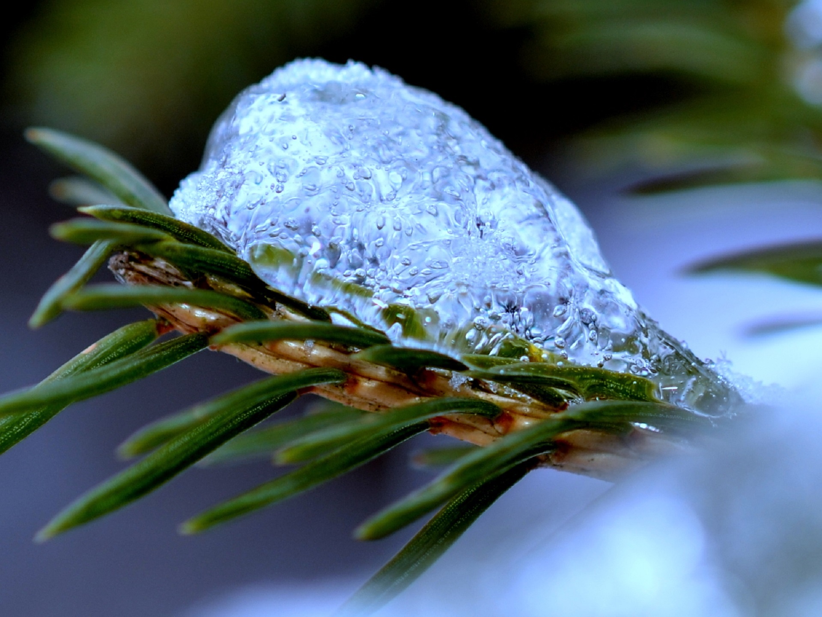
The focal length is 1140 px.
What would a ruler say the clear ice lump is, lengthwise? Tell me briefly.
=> Around 3.0 cm long.
